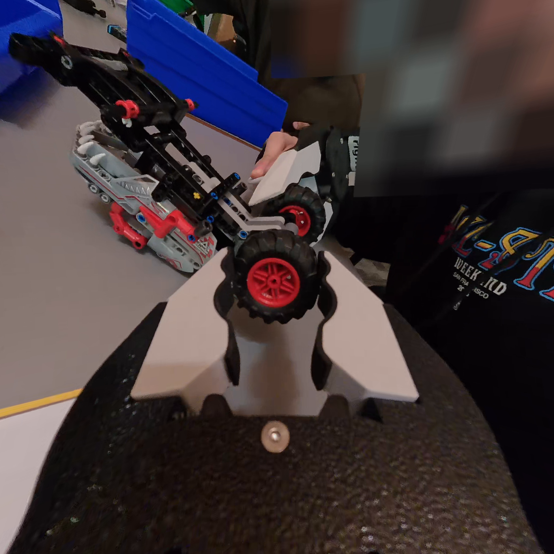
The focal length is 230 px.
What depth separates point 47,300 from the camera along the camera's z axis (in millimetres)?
133

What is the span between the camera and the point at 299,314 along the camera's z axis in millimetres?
138

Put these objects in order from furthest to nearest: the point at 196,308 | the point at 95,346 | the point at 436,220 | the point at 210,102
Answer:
the point at 210,102 > the point at 436,220 > the point at 95,346 > the point at 196,308

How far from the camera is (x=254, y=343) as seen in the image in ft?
0.61

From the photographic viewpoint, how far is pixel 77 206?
184 millimetres

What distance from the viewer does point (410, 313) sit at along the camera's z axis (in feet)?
0.97

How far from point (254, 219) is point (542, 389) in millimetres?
244

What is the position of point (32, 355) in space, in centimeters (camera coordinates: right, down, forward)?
(-12.1, 3.9, 11.5)

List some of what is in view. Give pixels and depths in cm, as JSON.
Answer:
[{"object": "lego truck", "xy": [144, 179], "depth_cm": 14.9}, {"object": "grey bench", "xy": [60, 284], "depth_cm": 14.2}]

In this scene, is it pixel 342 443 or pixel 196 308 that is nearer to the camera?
pixel 342 443

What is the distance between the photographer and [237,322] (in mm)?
191

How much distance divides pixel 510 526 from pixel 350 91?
35.13 inches

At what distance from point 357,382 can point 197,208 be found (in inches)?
5.44

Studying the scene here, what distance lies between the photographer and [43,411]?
10.5 centimetres

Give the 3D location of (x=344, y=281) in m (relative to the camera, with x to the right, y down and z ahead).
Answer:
(0.031, 0.002, 0.106)

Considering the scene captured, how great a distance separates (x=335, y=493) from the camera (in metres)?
0.04

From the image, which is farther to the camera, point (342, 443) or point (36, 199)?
point (36, 199)

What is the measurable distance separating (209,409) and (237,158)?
1.432 feet
